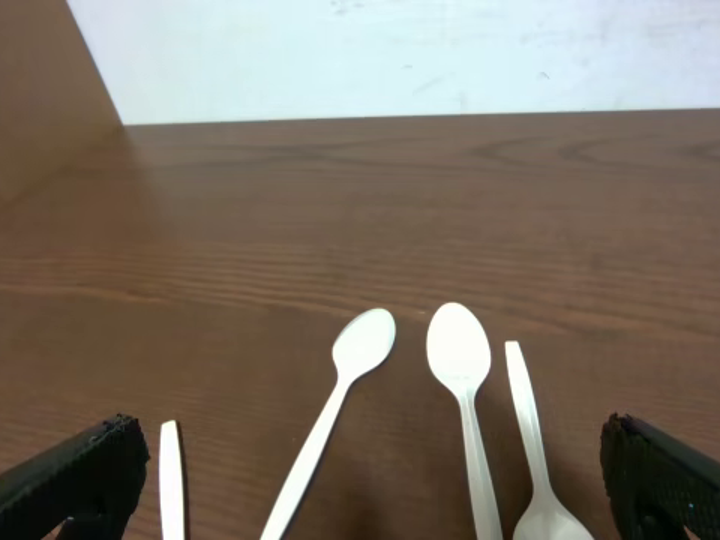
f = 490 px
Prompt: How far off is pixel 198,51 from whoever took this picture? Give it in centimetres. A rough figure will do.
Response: Around 62 centimetres.

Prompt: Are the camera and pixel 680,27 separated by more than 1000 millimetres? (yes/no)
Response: No.

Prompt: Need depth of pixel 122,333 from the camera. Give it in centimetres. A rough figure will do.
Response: Around 36 centimetres.

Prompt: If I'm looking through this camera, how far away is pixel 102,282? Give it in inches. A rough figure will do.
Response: Around 16 inches.

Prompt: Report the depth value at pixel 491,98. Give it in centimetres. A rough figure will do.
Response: Around 57 centimetres.

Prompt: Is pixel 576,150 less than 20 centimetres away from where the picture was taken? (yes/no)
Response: No.

